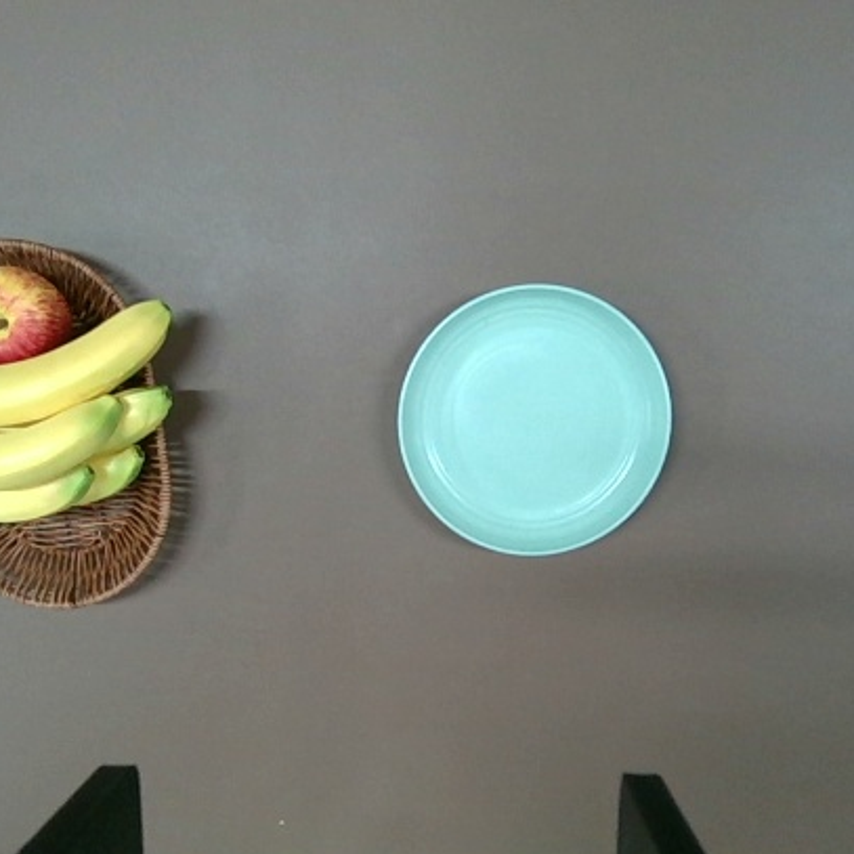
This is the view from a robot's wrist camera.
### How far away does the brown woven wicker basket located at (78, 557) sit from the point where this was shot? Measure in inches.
25.9 inches

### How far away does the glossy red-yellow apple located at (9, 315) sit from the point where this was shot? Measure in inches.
21.9 inches

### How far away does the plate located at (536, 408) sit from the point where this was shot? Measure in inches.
24.2 inches

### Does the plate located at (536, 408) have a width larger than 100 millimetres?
Yes

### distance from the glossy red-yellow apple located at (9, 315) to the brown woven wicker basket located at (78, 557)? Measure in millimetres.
199 millimetres

